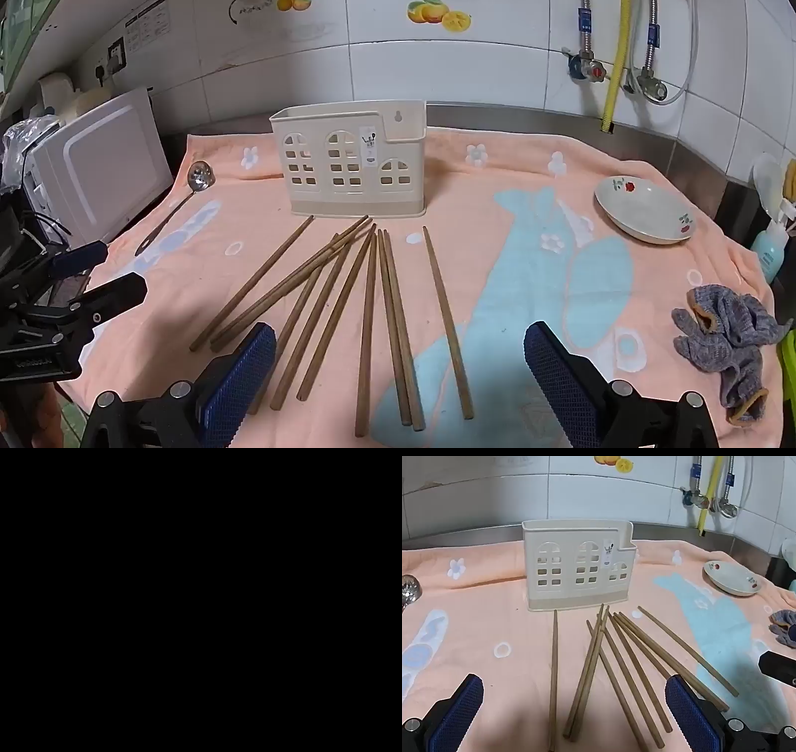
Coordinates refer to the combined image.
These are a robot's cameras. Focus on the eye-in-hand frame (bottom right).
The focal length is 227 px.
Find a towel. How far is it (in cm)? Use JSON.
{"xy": [484, 632], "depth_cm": 33.0}
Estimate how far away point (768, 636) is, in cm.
34.4
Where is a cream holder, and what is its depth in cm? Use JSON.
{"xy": [578, 566], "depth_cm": 35.3}
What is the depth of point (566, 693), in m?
0.252
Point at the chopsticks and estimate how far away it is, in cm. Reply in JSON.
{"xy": [613, 680], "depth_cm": 26.8}
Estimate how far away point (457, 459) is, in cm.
33.8
